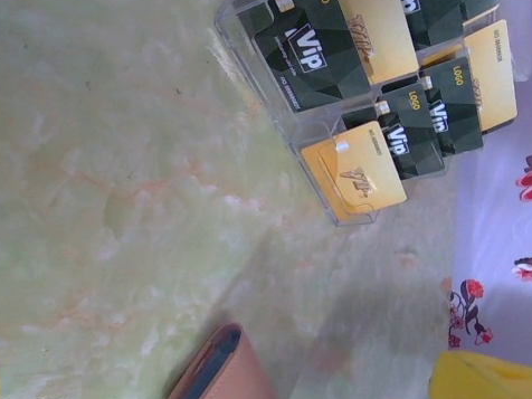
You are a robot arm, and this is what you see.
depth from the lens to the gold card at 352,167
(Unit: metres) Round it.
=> About 0.32 metres.
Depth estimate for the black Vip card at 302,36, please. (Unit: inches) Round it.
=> About 10 inches.
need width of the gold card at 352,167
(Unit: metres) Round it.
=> About 0.05 metres.
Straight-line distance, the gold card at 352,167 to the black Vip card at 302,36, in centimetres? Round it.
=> About 11 centimetres.
